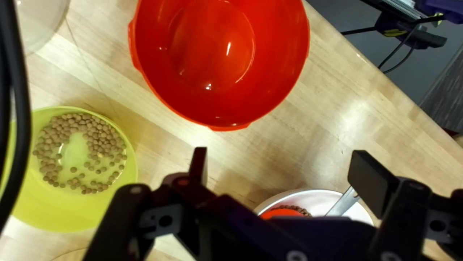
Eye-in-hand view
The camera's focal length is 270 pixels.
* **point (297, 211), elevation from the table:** 22 mm
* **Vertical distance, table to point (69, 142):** 0 mm
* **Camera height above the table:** 289 mm
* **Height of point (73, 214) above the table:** 22 mm
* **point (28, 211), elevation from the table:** 37 mm
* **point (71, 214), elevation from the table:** 22 mm
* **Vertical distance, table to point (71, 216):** 24 mm
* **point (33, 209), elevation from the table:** 32 mm
